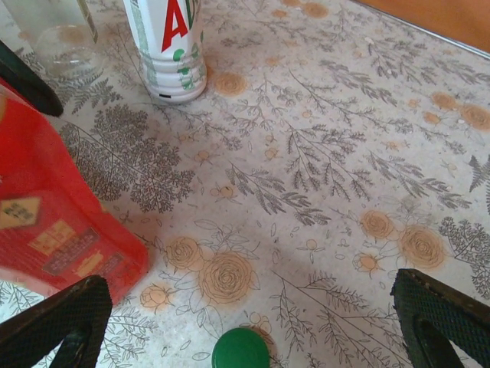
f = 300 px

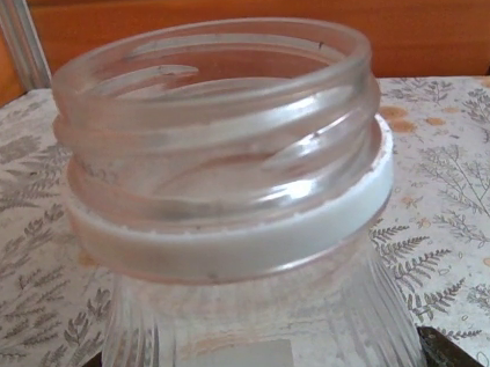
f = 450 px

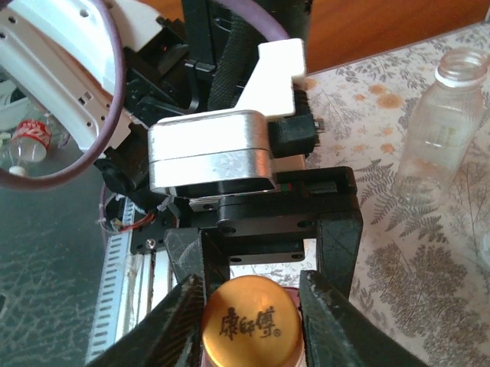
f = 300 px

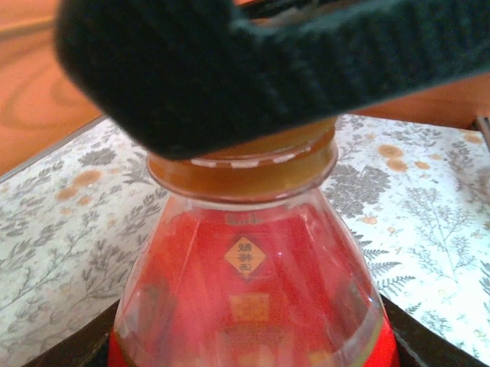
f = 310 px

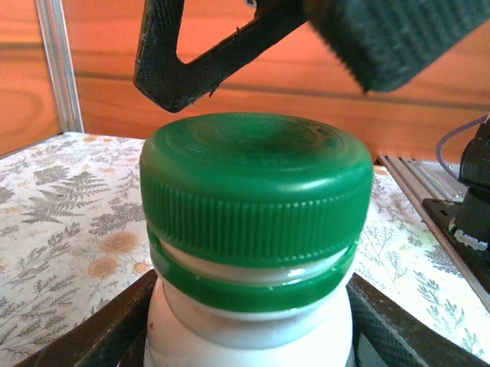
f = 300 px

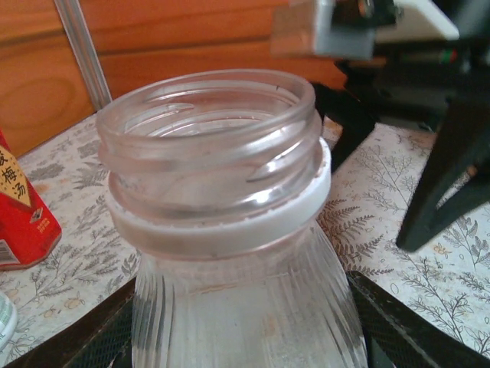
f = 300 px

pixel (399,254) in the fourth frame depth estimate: 332 millimeters
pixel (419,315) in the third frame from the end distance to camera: 277 millimeters
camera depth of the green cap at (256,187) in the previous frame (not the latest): 49 millimeters
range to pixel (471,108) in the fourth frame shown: 574 millimeters
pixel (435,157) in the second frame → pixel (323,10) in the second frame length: 319 millimeters
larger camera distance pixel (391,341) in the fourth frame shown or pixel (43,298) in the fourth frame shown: pixel (43,298) in the fourth frame shown
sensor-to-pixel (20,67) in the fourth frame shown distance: 509 millimeters
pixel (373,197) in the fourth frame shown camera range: 410 millimeters
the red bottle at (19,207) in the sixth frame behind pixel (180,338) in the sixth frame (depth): 207 millimeters
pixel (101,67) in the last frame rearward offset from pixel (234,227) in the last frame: 671 millimeters
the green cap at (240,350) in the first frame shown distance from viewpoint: 204 millimeters
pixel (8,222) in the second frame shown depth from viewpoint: 407 millimeters
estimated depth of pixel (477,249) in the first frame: 261 millimeters
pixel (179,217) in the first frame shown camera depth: 260 millimeters
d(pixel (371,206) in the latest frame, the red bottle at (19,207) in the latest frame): 355 millimeters
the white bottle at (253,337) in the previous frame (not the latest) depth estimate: 61 millimeters
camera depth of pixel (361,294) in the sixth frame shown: 78 millimeters
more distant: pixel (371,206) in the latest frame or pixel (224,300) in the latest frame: pixel (371,206) in the latest frame
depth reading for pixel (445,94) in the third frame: 279 millimeters
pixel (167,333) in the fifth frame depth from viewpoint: 69 millimeters
